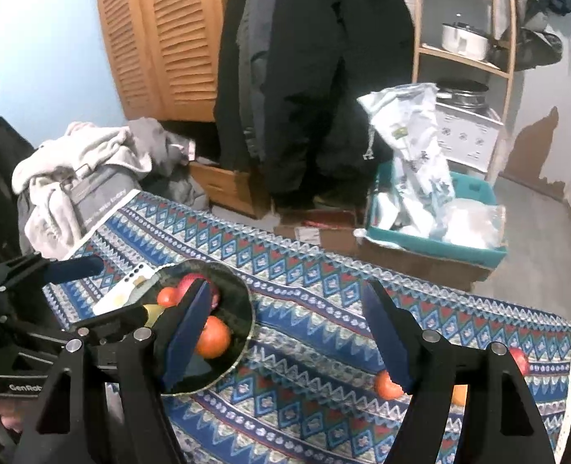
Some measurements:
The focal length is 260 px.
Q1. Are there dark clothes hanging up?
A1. Yes, dark clothes are hanging at the back.

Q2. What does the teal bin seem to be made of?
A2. It seems to be made of plastic.

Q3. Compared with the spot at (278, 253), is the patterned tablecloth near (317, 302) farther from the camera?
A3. nope

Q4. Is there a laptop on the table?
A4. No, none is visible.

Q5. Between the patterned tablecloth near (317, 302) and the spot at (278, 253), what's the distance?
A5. approx. 0.127 m

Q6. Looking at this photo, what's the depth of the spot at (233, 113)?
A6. approx. 0.638 m

